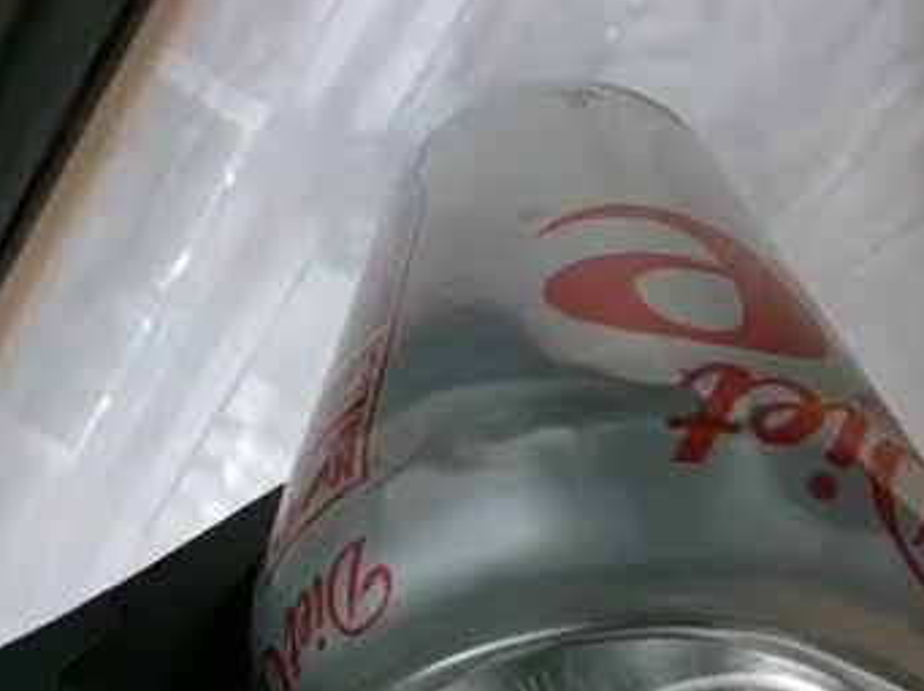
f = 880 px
### For a straight-on approach to the Diet Coke can seen at (624, 494), what lateral and vertical repositioning does the gripper need first in inches? Number only. Positive means right and down.
[0.0, -1.0]

